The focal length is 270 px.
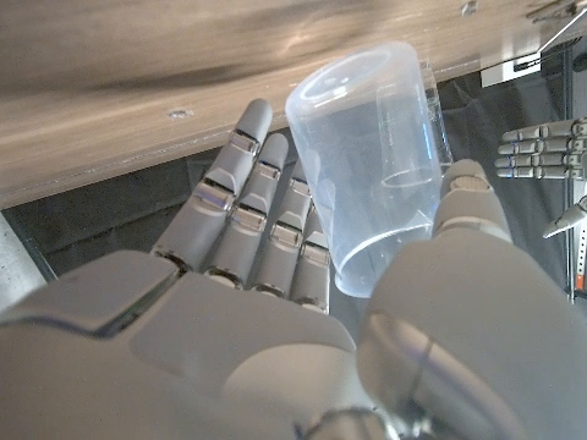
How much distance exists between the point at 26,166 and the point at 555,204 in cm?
138.7

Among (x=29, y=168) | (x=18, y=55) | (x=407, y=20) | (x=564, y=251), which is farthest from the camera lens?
(x=564, y=251)

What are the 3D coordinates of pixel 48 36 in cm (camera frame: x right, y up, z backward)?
(-6.5, 4.5, -7.6)

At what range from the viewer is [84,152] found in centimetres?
24.2

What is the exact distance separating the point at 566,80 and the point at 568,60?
5.3cm

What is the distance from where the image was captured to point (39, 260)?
2.095 feet

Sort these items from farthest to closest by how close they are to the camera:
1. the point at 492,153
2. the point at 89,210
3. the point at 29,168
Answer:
the point at 492,153, the point at 89,210, the point at 29,168

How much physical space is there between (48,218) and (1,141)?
622 mm

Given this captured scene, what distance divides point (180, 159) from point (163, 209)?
0.396 ft

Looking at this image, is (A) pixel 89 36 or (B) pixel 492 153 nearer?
(A) pixel 89 36

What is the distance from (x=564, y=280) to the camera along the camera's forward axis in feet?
3.386

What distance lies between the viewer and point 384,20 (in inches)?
5.52

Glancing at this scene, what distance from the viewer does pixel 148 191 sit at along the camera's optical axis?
66.3 cm

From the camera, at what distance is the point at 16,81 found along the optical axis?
94 mm

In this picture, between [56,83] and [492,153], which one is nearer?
[56,83]

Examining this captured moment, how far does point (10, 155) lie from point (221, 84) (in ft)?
0.472

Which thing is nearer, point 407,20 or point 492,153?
point 407,20

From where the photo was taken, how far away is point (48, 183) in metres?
0.381

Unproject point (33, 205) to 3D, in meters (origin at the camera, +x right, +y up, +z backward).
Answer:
(-0.571, 0.028, -0.617)

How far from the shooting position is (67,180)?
406 millimetres

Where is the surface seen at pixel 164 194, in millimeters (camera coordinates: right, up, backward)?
(-312, 55, -671)

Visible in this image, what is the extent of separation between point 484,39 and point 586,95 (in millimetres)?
2092

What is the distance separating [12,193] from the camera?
0.379 meters
